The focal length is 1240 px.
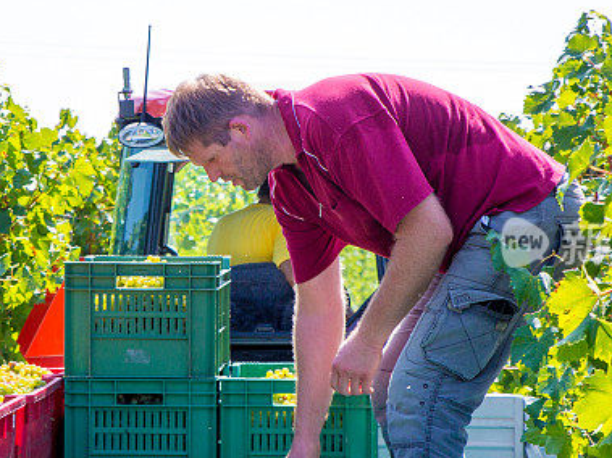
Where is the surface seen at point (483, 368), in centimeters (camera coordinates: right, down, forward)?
(53, 42, 379)

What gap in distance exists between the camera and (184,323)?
4.57m

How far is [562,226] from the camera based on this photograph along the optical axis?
3852 millimetres

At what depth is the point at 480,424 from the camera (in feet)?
15.9

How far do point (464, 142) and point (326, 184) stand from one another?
17.8 inches

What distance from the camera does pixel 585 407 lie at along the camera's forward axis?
8.47ft

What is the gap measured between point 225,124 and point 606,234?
1.20 m

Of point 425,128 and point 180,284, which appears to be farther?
point 180,284

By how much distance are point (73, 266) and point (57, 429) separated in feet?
2.57

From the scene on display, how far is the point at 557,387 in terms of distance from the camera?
362 cm

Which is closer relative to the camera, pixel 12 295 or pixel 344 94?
pixel 344 94

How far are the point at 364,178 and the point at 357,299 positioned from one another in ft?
51.5

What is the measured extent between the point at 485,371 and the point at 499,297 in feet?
0.85

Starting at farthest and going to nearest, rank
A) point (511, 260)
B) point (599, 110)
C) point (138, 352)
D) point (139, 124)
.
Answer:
1. point (139, 124)
2. point (599, 110)
3. point (138, 352)
4. point (511, 260)

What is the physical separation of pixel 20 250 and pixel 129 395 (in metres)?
2.87

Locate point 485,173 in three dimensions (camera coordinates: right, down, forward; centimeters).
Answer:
(54, -17, 380)

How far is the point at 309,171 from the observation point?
3.70 metres

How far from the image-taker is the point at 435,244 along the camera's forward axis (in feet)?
11.3

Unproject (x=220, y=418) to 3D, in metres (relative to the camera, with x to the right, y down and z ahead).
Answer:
(-0.32, 0.70, 4.58)

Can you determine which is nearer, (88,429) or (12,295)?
(88,429)

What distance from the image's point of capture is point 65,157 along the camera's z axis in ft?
31.8

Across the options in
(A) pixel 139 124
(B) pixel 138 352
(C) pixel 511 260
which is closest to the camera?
(C) pixel 511 260

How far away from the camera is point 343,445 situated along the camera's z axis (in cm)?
441
